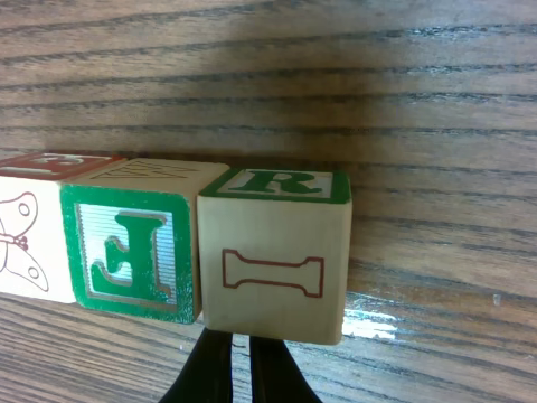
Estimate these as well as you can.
Input: How far off is the butterfly block at column 7, row 189 from the fingertips in each gripper direction? Roughly is fine.
Output: Left by 5cm, up by 4cm, forward by 0cm.
Input: How far apart are the fingertips and the cube at column 273, row 213? Roughly is fine.
Output: 4cm.
